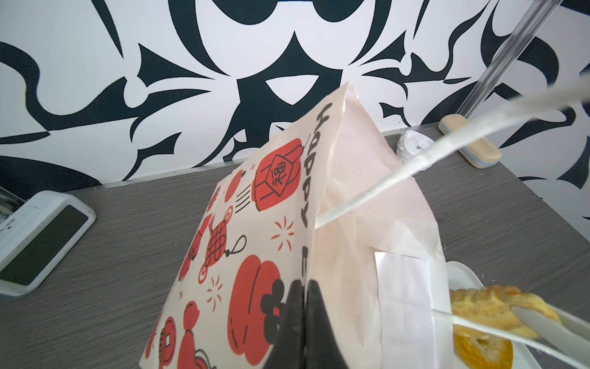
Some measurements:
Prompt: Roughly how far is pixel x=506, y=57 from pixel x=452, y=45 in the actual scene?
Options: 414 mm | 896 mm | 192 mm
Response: 192 mm

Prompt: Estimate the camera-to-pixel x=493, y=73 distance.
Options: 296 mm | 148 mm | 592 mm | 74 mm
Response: 592 mm

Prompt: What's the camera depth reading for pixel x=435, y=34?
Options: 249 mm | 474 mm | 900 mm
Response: 474 mm

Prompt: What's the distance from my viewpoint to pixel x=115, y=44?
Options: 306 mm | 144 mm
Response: 306 mm

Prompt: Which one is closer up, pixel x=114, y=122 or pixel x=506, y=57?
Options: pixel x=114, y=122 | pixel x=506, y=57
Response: pixel x=114, y=122

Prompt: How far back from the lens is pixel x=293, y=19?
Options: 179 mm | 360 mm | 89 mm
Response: 360 mm

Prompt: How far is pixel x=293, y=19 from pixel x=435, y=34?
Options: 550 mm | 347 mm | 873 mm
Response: 347 mm

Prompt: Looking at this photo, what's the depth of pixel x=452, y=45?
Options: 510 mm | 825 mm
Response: 510 mm

